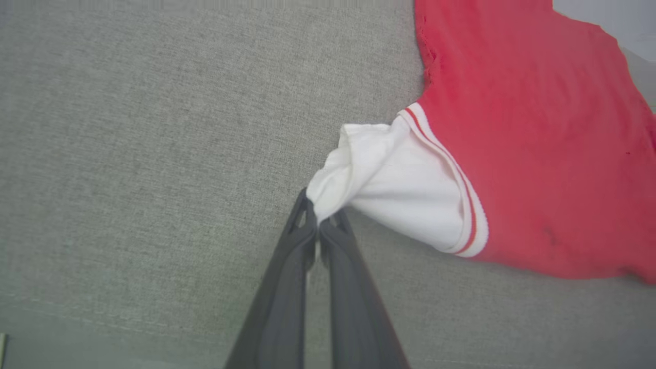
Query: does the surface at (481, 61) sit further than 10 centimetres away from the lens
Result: yes
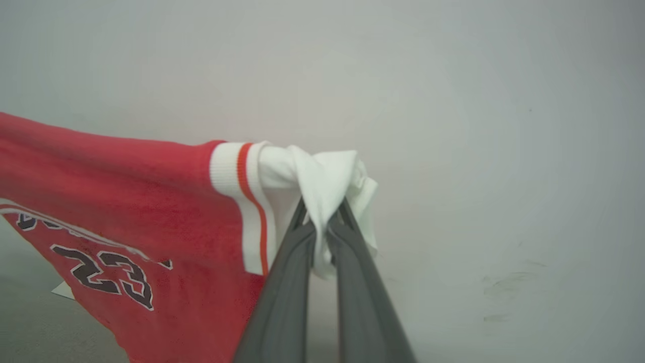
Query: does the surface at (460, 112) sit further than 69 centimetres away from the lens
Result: no
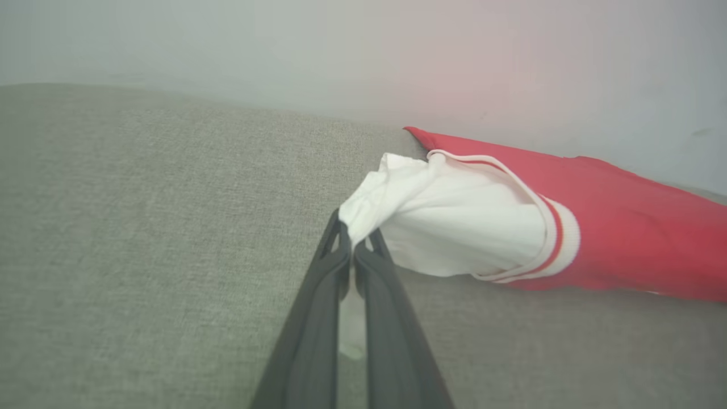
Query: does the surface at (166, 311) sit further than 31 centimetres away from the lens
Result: no
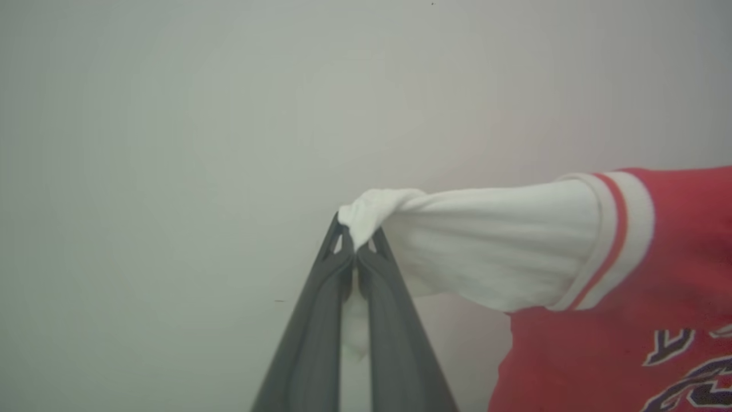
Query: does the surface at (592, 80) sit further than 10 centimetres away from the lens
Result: yes
